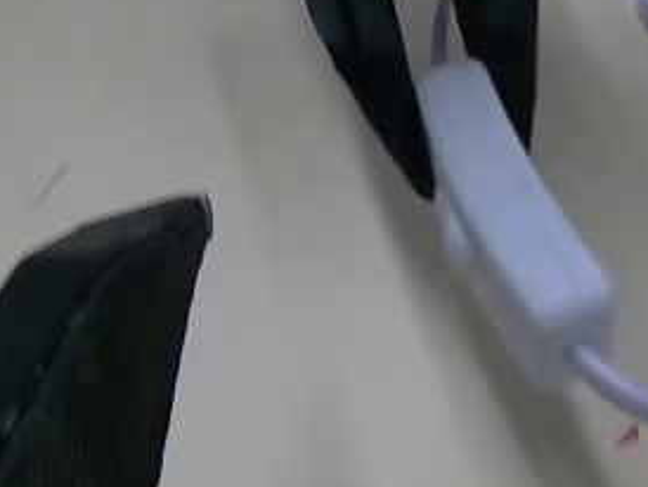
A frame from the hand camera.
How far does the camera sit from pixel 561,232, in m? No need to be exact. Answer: 0.14 m.
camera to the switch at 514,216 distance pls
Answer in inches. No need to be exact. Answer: 6 in.
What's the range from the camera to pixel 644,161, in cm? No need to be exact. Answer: 25 cm.
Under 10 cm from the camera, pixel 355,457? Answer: No.
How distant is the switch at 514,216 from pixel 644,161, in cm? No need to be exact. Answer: 12 cm.
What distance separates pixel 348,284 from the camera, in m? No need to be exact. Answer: 0.23 m.
